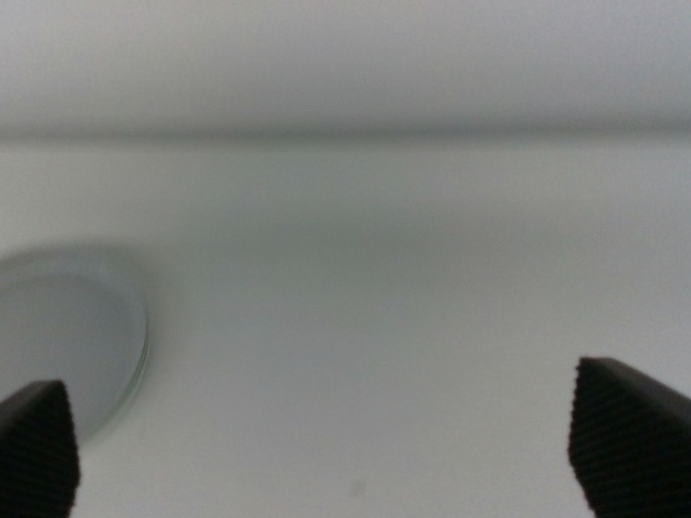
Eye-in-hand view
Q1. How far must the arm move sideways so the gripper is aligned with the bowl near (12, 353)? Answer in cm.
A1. Left by 23 centimeters

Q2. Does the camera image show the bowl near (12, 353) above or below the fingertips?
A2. Above

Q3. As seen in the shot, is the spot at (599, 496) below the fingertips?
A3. Yes

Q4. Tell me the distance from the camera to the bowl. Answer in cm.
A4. 50 centimeters

